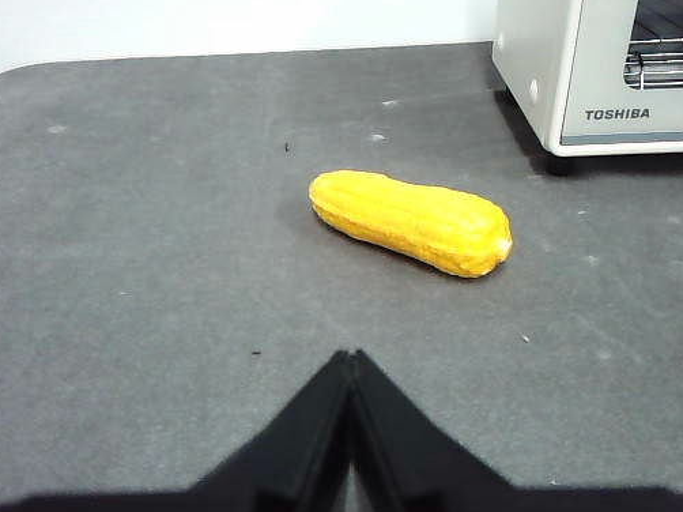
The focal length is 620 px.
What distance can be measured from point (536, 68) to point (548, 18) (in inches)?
1.50

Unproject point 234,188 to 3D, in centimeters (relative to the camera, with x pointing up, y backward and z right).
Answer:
(5.0, -45.5, -7.9)

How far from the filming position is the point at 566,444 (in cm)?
25.4

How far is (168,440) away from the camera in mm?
267

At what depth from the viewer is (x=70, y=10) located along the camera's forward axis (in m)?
0.706

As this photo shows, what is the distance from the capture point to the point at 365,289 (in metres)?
0.346

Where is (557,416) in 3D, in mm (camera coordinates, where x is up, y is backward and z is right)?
(-69, -267, 93)

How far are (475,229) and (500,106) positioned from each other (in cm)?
27.7

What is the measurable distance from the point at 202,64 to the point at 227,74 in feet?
0.176

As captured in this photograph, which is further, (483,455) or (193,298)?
(193,298)

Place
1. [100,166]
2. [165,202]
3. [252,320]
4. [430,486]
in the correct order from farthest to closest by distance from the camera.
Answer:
[100,166] > [165,202] > [252,320] > [430,486]

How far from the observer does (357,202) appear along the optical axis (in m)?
0.365

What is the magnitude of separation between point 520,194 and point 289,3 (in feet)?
1.388

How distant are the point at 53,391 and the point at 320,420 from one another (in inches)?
9.41

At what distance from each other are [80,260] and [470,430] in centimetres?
25.7

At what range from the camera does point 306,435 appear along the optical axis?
9.3 cm

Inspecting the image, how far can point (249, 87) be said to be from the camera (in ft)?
2.093

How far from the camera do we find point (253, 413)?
10.90 inches

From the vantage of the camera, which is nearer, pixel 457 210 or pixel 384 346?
pixel 384 346

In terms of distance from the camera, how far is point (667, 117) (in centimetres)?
39.8

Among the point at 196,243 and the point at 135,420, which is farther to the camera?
the point at 196,243

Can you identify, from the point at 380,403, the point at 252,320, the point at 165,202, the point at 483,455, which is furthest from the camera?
the point at 165,202

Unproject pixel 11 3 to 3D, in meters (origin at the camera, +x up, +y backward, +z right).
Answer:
(0.284, -0.699, -0.371)
